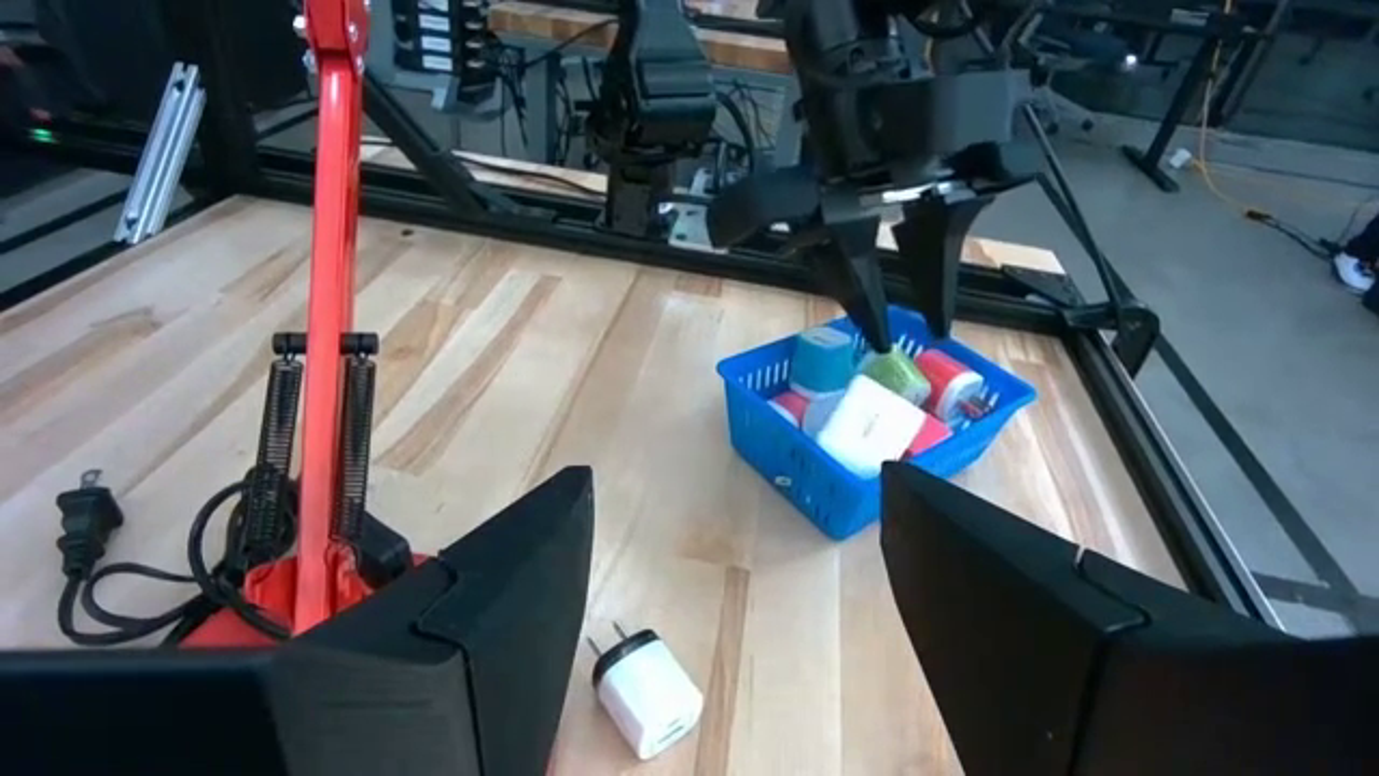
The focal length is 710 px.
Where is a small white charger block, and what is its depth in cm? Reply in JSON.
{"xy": [649, 693], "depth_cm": 26.3}
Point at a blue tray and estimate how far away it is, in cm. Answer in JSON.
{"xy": [830, 494], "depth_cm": 35.1}
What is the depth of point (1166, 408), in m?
1.988
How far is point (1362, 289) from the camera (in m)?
2.790
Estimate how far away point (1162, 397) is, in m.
2.028
